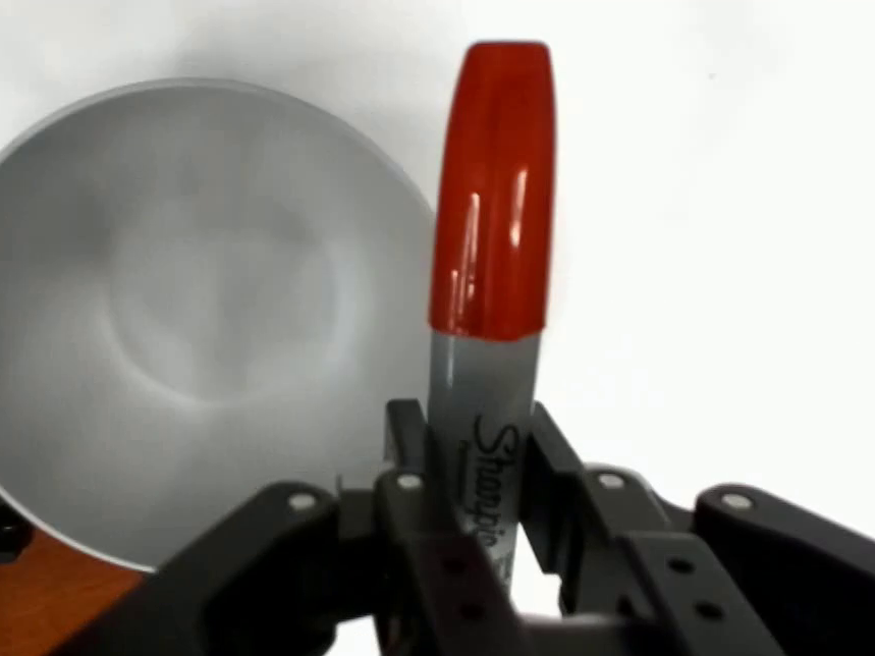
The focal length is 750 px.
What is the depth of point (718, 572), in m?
0.10
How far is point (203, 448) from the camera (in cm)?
30.4
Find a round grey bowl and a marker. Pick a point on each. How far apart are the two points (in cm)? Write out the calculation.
Round grey bowl: pixel (179, 337), depth ≈ 30.1 cm
Marker: pixel (496, 176), depth ≈ 13.1 cm
Offset across the image ≈ 9.2 cm
Depth offset = 30.1 - 13.1 = 17.0 cm
Straight-line distance = √(offset across the image² + depth offset²) = √(9.2² + 17.0²) = 19.3 cm
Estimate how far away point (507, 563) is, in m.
0.16
